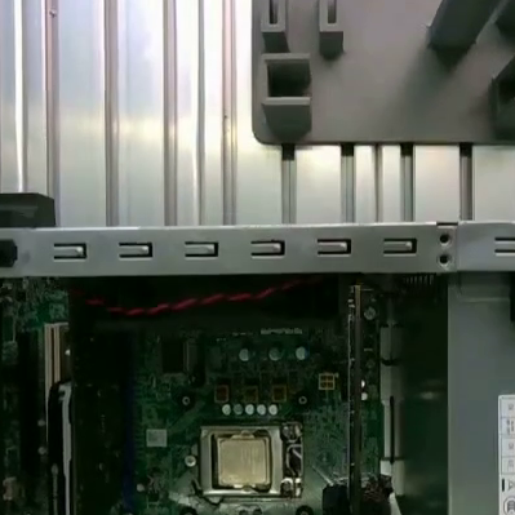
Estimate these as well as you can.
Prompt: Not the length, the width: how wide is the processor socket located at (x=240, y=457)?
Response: about 5.2 cm

